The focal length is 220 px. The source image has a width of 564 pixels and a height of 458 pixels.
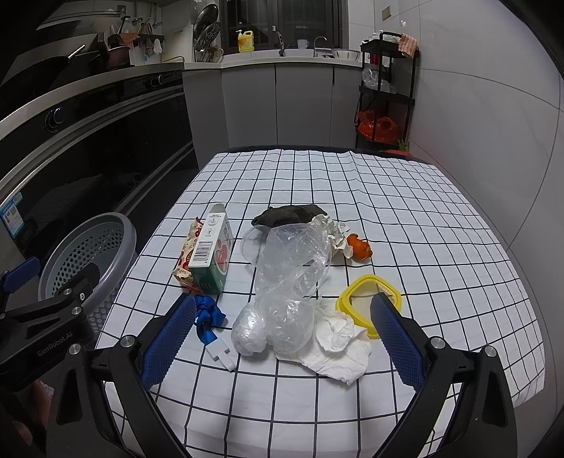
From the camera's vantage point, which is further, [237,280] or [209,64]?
[209,64]

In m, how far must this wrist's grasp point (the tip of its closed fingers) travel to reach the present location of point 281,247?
0.081

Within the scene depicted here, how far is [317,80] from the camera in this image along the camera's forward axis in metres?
1.060

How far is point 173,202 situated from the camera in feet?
2.758

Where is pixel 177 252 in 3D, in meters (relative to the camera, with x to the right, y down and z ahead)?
(-0.161, 0.018, 0.304)

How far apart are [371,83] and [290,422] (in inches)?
51.01

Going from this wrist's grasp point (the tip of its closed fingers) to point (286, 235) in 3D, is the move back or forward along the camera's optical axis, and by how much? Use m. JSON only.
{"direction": "forward", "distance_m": 0.073}

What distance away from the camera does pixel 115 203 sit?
0.500 metres

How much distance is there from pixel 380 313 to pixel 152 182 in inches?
32.28

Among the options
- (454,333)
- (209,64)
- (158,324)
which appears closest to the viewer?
(158,324)

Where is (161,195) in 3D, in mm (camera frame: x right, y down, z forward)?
(-477, -178, 745)

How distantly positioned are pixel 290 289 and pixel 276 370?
0.085 m

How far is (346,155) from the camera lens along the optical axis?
1.801 ft

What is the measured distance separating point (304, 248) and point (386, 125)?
1061 millimetres

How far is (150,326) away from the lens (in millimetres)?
74

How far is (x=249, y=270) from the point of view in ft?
0.914

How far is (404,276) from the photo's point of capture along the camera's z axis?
0.848 ft

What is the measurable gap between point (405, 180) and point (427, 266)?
0.280m

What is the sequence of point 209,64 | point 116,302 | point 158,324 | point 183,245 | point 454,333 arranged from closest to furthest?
point 158,324, point 454,333, point 116,302, point 183,245, point 209,64

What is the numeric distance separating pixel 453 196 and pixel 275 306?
20.56 inches

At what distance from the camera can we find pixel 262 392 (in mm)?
167

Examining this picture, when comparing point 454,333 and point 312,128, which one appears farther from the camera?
point 312,128

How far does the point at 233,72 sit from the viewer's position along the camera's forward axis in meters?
1.051

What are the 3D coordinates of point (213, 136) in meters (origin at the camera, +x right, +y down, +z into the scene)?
(-0.418, -0.628, 1.149)

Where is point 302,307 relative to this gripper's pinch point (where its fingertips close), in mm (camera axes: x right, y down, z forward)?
(15, 19, 44)

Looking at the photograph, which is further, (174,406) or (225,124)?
(225,124)

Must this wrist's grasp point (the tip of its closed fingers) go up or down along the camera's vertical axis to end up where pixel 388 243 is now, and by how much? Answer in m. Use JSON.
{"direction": "up", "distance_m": 0.031}
